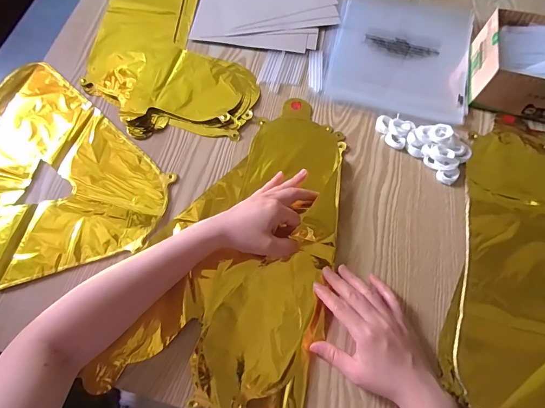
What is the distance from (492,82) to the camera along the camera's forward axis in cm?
49.3

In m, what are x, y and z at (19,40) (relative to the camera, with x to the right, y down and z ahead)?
(-0.464, -0.298, 0.592)

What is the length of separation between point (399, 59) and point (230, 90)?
274 mm

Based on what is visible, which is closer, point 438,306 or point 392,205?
point 438,306

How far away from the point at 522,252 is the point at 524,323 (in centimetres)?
8.4

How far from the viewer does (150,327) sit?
1.266 ft

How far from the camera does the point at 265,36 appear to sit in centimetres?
57.1

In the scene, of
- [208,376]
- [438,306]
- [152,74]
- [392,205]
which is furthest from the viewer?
[152,74]

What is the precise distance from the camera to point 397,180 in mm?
485

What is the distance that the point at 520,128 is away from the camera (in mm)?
520

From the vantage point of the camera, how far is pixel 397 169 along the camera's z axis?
0.493 meters

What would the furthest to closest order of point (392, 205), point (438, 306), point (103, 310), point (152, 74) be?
1. point (152, 74)
2. point (392, 205)
3. point (438, 306)
4. point (103, 310)

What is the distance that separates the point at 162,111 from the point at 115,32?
0.618 ft

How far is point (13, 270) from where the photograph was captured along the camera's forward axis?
0.401m

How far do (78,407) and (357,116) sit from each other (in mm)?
1100

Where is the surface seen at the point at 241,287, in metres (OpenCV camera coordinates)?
(-0.038, 0.100, 0.409)

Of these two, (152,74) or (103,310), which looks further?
(152,74)

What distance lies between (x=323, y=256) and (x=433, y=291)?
0.138 m

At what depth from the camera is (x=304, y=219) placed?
1.398 ft

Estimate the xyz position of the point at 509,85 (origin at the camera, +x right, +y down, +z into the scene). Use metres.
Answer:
(0.316, -0.159, 0.491)

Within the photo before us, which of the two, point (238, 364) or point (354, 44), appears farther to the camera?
point (354, 44)

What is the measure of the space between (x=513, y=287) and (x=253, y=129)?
37.7cm

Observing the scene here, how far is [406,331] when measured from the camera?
37.7 centimetres
